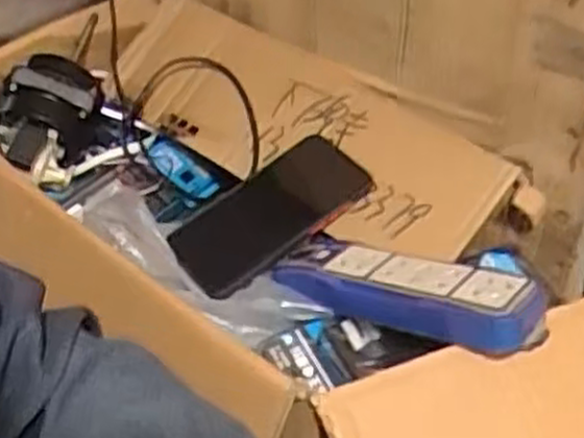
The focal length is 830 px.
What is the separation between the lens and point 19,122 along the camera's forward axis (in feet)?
2.318

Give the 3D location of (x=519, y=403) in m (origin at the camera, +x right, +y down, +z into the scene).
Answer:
(0.146, 0.118, 0.532)

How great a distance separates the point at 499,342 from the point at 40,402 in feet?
0.975

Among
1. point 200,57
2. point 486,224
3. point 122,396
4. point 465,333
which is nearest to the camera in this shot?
point 122,396

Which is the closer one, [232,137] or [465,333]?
[465,333]

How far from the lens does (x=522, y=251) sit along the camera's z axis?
0.692 m

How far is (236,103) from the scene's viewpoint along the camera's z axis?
72.7cm

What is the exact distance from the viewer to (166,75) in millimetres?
783

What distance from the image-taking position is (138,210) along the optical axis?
0.621 m

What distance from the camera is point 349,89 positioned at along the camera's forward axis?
2.331ft

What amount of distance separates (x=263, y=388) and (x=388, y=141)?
0.257 metres

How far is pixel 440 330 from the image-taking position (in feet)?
1.786

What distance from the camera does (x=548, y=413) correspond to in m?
0.534

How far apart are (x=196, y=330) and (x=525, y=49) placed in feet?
0.981

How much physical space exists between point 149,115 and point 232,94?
0.082 meters

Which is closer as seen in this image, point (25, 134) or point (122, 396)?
point (122, 396)

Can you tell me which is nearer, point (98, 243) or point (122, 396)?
point (122, 396)

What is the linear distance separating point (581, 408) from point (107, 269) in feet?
1.086

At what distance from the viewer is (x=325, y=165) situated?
2.264 feet

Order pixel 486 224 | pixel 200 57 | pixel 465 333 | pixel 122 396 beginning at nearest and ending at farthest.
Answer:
pixel 122 396 < pixel 465 333 < pixel 486 224 < pixel 200 57

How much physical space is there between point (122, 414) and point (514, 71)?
38.7 cm

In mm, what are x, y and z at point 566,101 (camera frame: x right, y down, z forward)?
(196, -84, 593)

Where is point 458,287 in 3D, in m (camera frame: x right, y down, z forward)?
(0.111, 0.045, 0.553)
